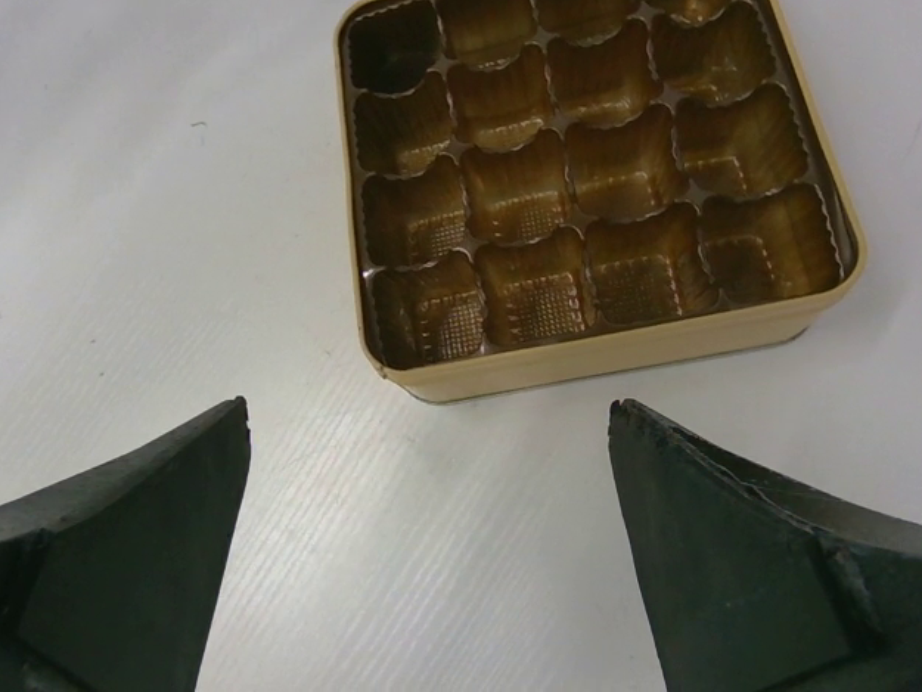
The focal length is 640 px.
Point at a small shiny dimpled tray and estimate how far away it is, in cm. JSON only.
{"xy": [604, 226], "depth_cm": 24.2}
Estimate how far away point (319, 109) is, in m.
0.351
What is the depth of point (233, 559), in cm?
29.3
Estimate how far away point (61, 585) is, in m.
0.074
